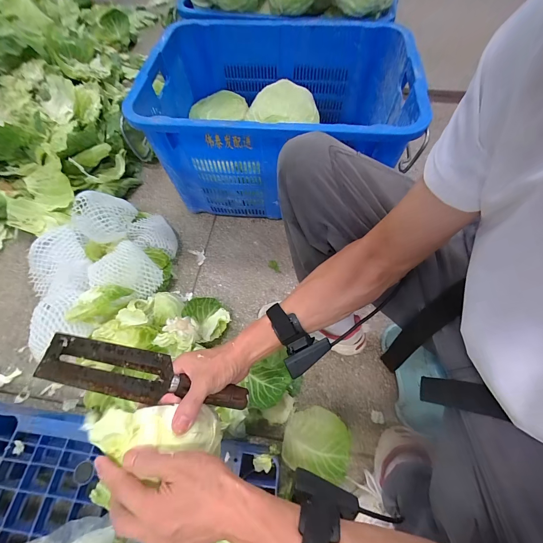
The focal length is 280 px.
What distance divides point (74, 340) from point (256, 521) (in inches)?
10.95

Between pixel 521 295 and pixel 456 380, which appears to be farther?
pixel 456 380

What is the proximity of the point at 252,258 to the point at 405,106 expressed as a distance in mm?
546

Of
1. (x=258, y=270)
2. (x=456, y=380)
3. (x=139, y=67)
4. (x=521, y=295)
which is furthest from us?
(x=139, y=67)

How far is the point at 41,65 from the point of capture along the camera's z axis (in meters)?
0.956

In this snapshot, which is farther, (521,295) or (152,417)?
(152,417)

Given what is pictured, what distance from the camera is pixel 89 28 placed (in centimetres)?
152.4

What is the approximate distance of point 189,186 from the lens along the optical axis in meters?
0.797

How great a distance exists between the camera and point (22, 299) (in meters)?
0.814

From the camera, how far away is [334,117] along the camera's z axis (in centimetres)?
93.4

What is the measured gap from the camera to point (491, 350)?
0.280 meters

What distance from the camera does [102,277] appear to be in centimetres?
70.9

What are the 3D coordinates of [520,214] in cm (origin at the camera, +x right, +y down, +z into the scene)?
(18.8, -4.3, 21.1)

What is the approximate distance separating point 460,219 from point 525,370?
5.78 inches

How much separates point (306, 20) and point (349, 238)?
774 mm

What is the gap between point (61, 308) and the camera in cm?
65.0

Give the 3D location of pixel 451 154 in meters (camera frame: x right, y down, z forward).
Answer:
(0.157, -0.102, 0.242)

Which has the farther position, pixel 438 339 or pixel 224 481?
pixel 438 339

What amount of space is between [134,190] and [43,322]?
0.562m

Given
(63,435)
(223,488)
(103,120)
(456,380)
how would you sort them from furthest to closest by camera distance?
(103,120) → (63,435) → (456,380) → (223,488)

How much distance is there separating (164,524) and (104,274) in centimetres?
60.4

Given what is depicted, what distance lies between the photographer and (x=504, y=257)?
0.238 metres

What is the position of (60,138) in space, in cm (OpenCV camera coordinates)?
(-68.8, -43.3, 90.8)
